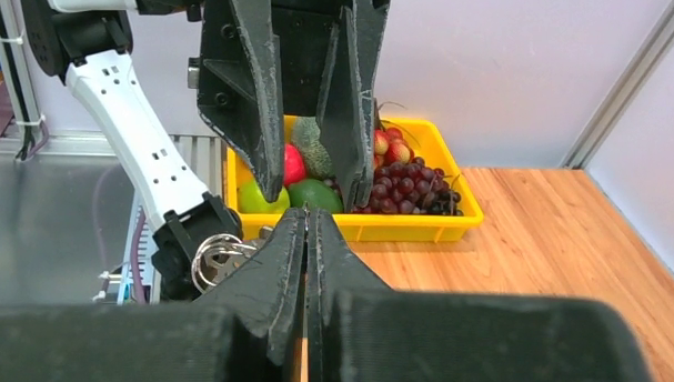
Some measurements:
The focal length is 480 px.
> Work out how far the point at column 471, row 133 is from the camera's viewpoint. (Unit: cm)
Maybe 92.1 centimetres.
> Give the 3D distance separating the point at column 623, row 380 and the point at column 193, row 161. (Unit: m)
0.772 metres or so.
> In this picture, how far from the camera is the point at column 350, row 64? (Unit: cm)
17.8 centimetres.
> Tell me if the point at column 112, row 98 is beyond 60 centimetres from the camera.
No.
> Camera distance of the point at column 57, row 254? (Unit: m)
That's 0.584 metres.
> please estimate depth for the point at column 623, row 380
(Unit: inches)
1.3 inches from the camera.
